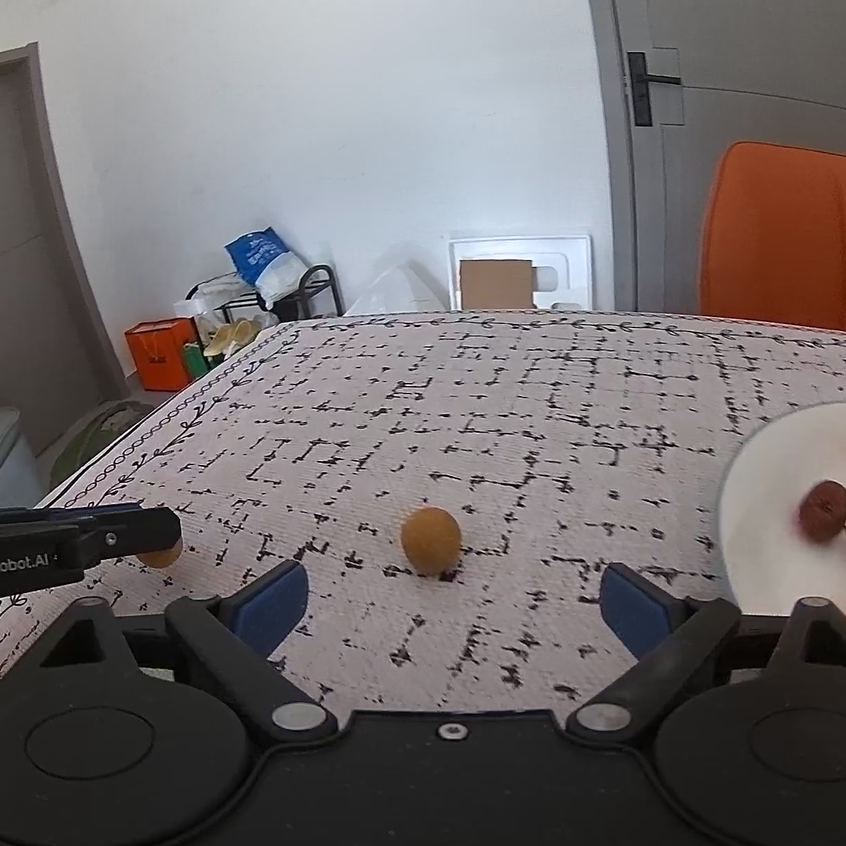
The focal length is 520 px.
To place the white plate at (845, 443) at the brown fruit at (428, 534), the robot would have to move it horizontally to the left in the image.
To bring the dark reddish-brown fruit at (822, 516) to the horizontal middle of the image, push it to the left.
